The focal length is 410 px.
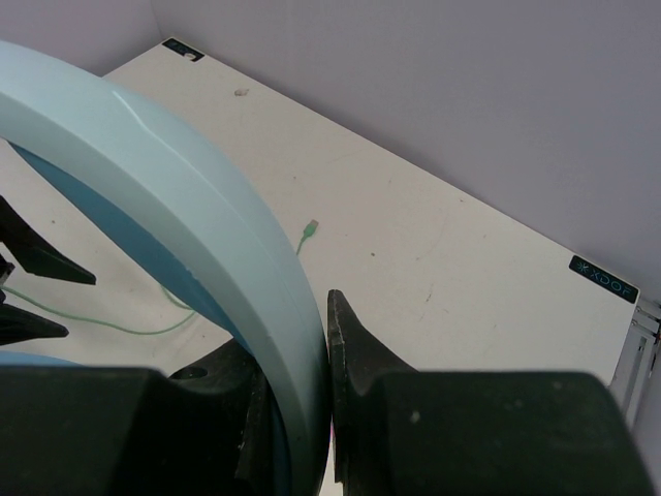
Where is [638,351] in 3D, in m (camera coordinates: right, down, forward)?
(0.477, 0.151, 0.619)

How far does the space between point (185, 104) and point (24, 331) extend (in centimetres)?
58.3

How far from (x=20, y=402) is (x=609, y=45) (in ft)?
2.02

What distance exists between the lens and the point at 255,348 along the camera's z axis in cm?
7.8

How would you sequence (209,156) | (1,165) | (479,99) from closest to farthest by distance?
(209,156)
(479,99)
(1,165)

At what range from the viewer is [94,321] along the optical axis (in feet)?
1.90

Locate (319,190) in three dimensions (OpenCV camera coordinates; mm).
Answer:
(-20, -114, 730)

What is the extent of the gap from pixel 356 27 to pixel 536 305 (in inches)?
20.86

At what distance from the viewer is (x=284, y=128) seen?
80.9cm

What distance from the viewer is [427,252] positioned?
2.206 feet

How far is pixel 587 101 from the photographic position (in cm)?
52.2

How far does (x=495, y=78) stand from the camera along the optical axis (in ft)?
1.89

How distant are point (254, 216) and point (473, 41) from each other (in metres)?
0.60

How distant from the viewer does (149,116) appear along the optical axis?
7.3 cm

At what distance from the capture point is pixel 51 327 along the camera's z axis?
1.288ft

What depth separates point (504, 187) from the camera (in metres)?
0.69

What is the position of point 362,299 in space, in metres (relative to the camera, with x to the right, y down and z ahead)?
(0.048, 0.069, 0.621)

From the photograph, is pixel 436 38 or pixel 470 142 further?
pixel 470 142

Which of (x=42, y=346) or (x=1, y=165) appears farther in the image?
(x=1, y=165)

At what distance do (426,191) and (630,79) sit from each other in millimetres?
335

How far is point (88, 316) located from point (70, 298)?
0.147 ft

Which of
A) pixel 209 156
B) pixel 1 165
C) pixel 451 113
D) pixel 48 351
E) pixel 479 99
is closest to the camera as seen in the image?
pixel 209 156
